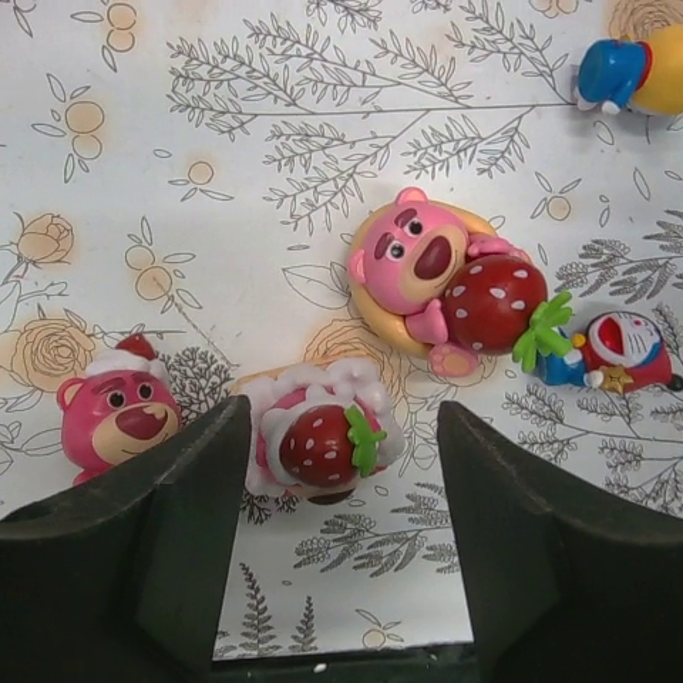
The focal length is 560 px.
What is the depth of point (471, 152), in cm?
20.5
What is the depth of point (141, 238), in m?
0.194
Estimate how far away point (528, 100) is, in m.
0.206
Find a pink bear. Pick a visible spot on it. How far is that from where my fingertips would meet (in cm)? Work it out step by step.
Where the fingertips would meet: pixel (342, 414), depth ~ 14.9 cm
Pink bear: pixel (120, 409), depth ~ 16.8 cm
Forward = object depth - fingertip depth = 16.8 - 14.9 = 1.9 cm
Right of the fingertips ~ -6.7 cm
Down from the fingertips ~ 0.1 cm
Straight-line distance = sqrt(forward**2 + right**2 + down**2) = sqrt(1.9**2 + (-6.7)**2 + 0.1**2) = 7.0 cm
